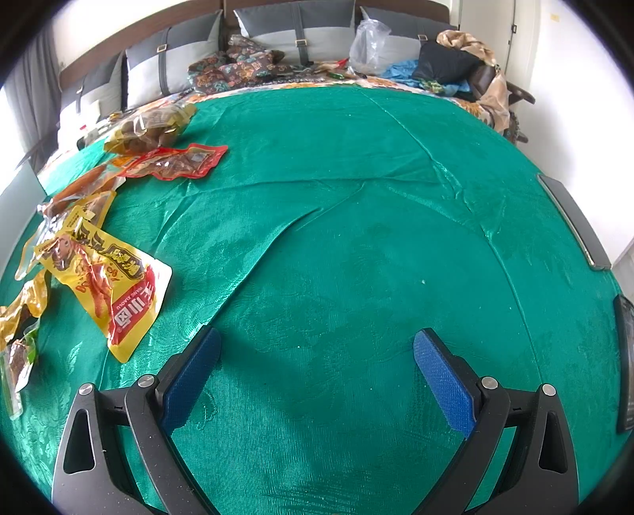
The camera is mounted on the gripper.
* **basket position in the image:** no basket in view
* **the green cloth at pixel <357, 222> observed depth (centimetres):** 16
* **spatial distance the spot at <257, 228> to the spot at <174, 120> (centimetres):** 22
